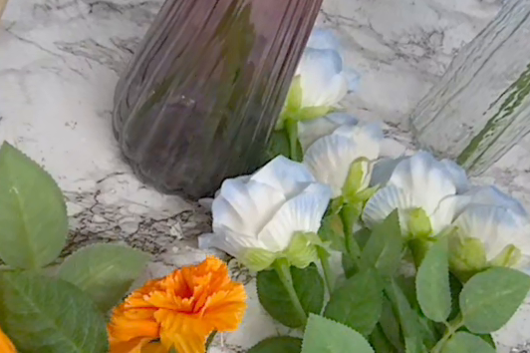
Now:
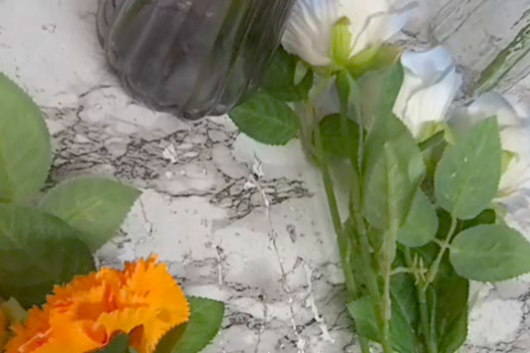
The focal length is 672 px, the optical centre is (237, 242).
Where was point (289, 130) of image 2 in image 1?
hidden
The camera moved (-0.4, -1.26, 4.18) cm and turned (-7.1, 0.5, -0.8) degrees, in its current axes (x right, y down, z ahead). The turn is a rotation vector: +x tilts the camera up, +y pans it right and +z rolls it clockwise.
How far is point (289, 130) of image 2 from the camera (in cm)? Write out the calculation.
Same point in image 1: hidden, so can't triangulate
Depth ≈ 41.4 cm
